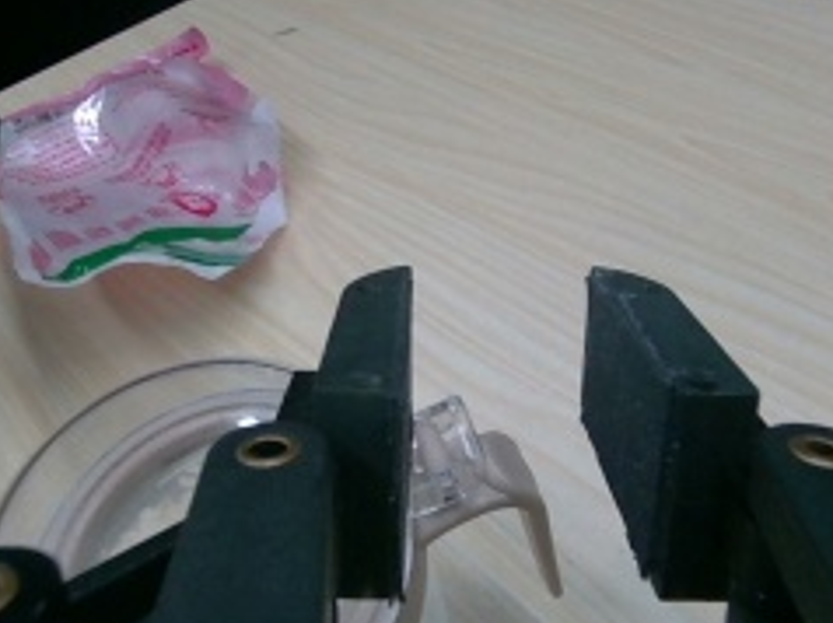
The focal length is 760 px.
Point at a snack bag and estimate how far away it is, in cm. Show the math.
Pixel: (131, 176)
Endpoints: (10, 244), (273, 120)
Apparent span = √((273 - 10)² + (244 - 120)²) = 291 px
True span ≈ 13.6 cm
Distance from the camera = focal length × true span / apparent span = 760 × 13.6 / 291 = 35.5 cm
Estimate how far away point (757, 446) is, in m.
0.072
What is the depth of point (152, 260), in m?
0.286
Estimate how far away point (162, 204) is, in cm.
32.3
